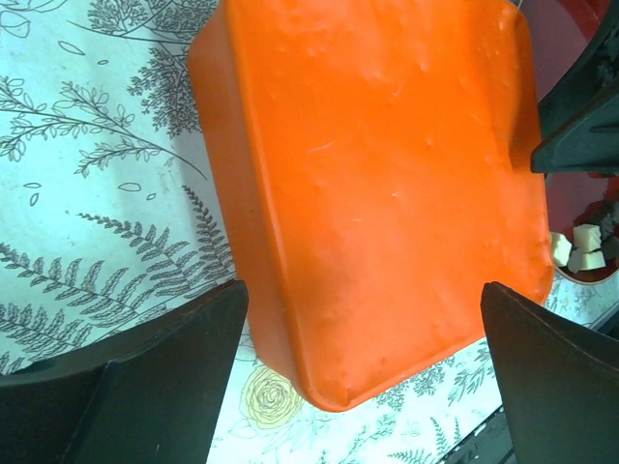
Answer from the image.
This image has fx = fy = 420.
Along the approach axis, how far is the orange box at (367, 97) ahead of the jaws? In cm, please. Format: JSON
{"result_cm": 8.6}

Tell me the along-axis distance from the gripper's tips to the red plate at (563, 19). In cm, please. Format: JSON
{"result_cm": 34.0}

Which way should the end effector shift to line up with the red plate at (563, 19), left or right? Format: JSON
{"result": "right"}

